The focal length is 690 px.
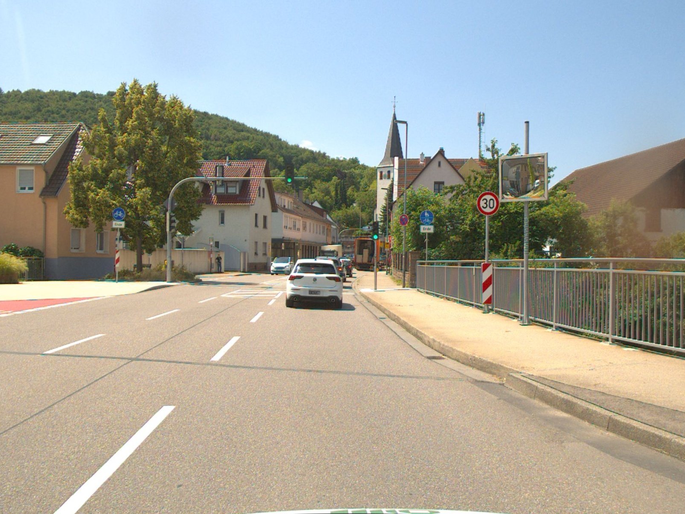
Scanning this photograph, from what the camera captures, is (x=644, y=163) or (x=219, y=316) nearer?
(x=219, y=316)

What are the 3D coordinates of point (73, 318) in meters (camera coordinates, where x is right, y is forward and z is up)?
(-6.17, 15.92, -1.34)

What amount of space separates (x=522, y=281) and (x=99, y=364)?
941 centimetres

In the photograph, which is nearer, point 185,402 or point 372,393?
point 185,402

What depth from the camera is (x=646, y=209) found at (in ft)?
144

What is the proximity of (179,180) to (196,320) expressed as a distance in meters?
24.2

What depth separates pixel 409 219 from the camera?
1396 inches

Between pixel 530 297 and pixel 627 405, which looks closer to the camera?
pixel 627 405

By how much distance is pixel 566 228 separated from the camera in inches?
1309

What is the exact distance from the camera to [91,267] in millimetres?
45068

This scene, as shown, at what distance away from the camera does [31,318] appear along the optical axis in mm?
15723

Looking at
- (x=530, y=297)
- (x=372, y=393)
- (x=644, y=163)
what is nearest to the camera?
(x=372, y=393)

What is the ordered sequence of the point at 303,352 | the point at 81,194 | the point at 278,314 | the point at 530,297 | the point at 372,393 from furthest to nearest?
1. the point at 81,194
2. the point at 278,314
3. the point at 530,297
4. the point at 303,352
5. the point at 372,393

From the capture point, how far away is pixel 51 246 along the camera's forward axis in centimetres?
4178

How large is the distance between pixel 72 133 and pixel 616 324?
1619 inches

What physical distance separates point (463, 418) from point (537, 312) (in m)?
8.32

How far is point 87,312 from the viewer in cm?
1733

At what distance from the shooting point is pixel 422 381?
8.52 meters

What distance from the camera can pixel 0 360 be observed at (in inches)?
389

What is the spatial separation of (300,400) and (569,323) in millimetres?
6889

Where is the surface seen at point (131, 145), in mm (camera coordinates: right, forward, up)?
(-11754, 38508, 5891)

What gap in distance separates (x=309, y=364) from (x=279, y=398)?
7.69 ft

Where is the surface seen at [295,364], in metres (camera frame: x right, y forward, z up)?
(-0.66, 9.75, -1.44)
